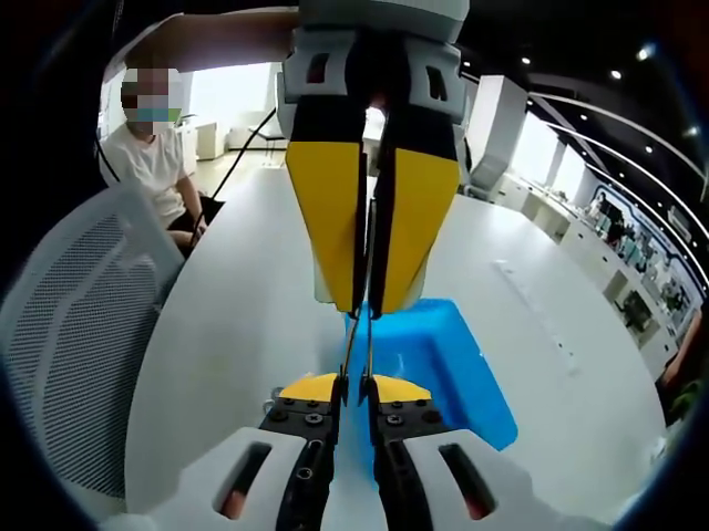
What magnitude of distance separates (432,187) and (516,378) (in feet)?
0.963

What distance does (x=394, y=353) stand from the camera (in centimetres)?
23.5

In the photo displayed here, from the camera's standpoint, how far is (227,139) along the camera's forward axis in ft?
10.836

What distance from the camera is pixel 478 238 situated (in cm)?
53.2

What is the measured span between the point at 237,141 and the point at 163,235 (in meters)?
4.326

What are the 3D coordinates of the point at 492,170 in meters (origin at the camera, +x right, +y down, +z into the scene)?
(1.236, -0.917, 1.750)

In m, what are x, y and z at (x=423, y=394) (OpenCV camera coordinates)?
(0.027, 0.050, 0.082)

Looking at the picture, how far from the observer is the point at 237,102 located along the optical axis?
9.443ft

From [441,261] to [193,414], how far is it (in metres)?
0.422

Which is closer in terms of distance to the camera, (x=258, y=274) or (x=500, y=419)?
(x=500, y=419)

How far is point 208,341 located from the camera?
199mm

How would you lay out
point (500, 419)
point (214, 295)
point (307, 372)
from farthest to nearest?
1. point (214, 295)
2. point (307, 372)
3. point (500, 419)

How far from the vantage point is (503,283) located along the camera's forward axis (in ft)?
1.278

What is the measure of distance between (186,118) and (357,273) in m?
4.530

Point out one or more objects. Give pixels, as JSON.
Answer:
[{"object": "tweezers", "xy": [368, 321]}]

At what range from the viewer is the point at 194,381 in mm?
162

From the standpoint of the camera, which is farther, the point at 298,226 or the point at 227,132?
the point at 227,132

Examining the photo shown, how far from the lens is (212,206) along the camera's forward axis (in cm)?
81.9
